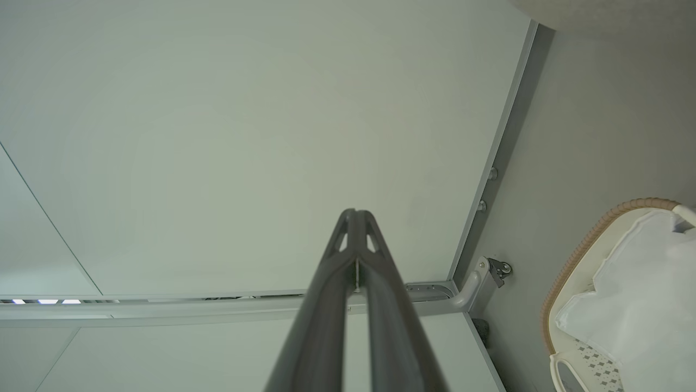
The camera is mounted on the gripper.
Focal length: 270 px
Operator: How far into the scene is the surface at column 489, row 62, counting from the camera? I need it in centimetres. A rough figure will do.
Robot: about 56 cm
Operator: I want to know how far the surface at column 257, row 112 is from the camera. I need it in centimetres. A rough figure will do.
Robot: about 59 cm
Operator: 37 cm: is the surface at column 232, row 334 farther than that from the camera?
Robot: yes
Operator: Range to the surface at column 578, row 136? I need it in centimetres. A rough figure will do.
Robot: about 51 cm
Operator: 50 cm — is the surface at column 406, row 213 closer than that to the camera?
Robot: no
